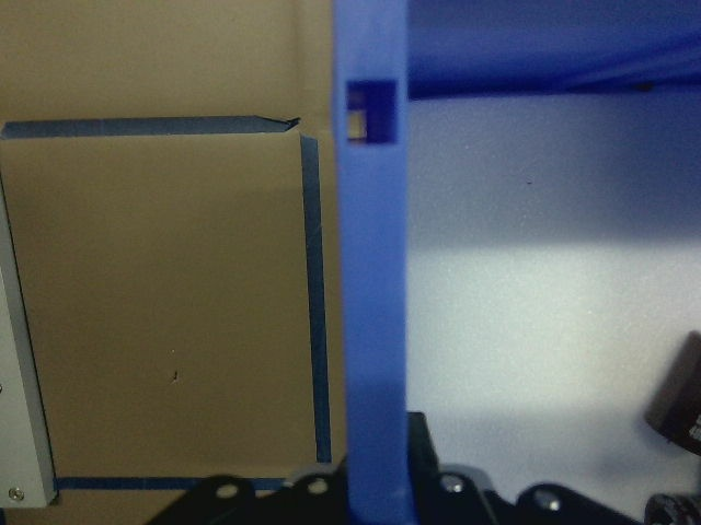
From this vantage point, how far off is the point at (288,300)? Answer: ~0.320 meters
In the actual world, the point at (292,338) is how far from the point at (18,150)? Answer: ~0.202 meters
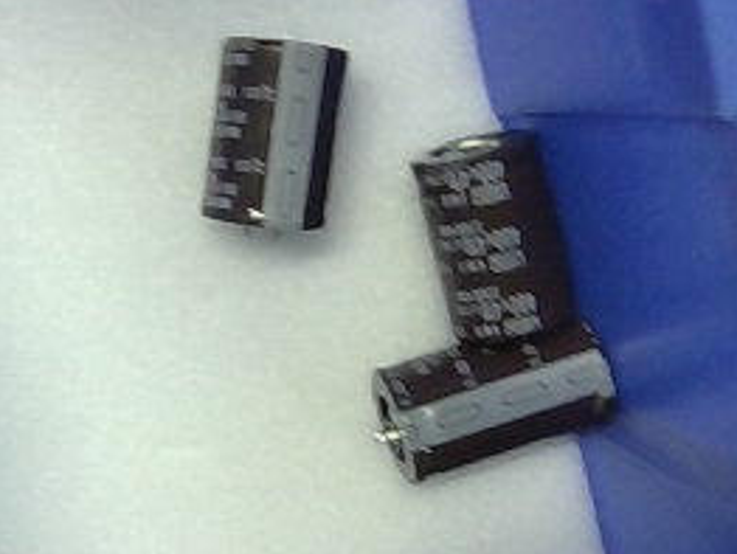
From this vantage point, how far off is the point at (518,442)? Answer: ~0.324 meters
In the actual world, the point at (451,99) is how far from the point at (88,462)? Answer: ~0.130 meters
